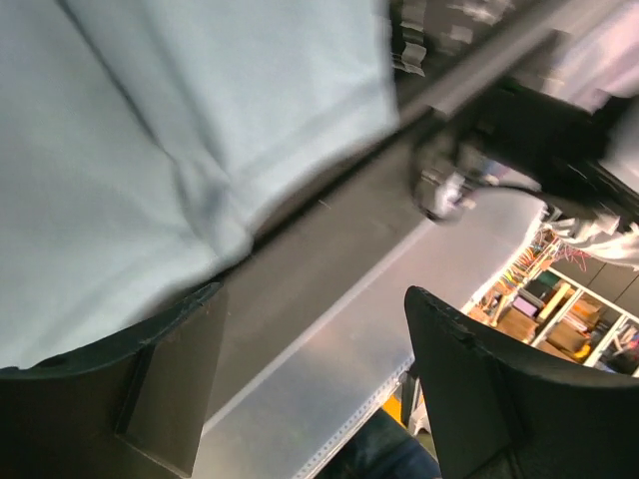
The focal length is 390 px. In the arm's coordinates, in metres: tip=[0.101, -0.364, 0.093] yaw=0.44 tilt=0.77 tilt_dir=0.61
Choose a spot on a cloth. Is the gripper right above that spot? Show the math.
Cloth: pixel (161, 122)
Going straight down, the gripper lands at: (198, 195)
Gap right in the picture ≈ -0.008 m
Gap up in the picture ≈ 0.041 m
Picture right, in the arm's axes = (cos(yaw), sin(yaw)) = (cos(0.44), sin(0.44)) = (0.905, 0.426)
Picture up, in the arm's axes = (-sin(yaw), cos(yaw)) = (-0.426, 0.905)
Move = gap right × picture right + gap up × picture up = -0.008 × (0.905, 0.426) + 0.041 × (-0.426, 0.905) = (-0.025, 0.034) m
Target = tip + move = (0.101, -0.364) + (-0.025, 0.034) = (0.076, -0.330) m
Length of the move = √((-0.025)² + 0.034²) = 0.042 m
Lined up (within 0.02 m)? 0.042 ≥ 0.02, so no
